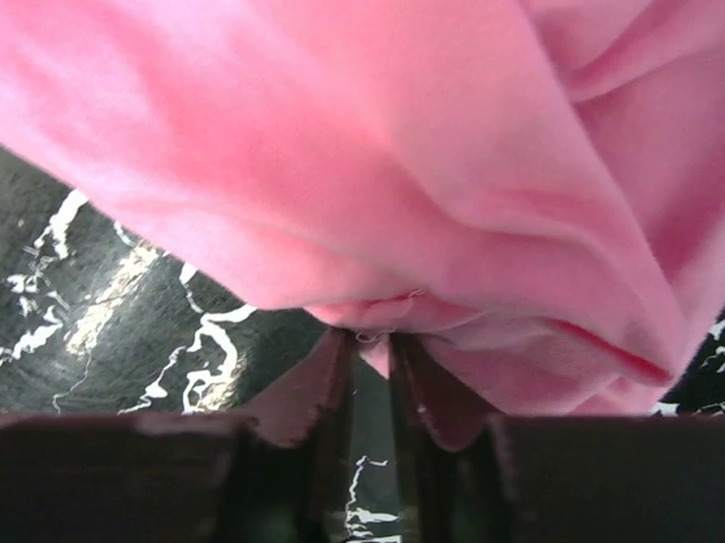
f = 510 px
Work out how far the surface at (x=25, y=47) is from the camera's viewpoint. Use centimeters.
8.7

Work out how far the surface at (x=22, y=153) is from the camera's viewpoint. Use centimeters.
10.0

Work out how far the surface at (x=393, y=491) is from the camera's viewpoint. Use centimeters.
21.1

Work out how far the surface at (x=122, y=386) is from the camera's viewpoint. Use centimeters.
17.4

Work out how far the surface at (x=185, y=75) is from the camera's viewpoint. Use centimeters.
9.0

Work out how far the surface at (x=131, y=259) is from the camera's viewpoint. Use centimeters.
14.0

